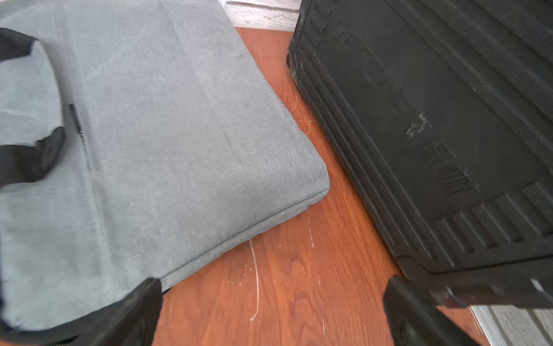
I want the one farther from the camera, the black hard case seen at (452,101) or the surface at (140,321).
the black hard case seen at (452,101)
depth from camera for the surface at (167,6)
0.345 m
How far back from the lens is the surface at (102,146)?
0.220 m
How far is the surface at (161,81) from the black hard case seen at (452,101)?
0.300 m
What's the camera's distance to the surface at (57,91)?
0.231 m
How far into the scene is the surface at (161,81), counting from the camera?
0.277 m
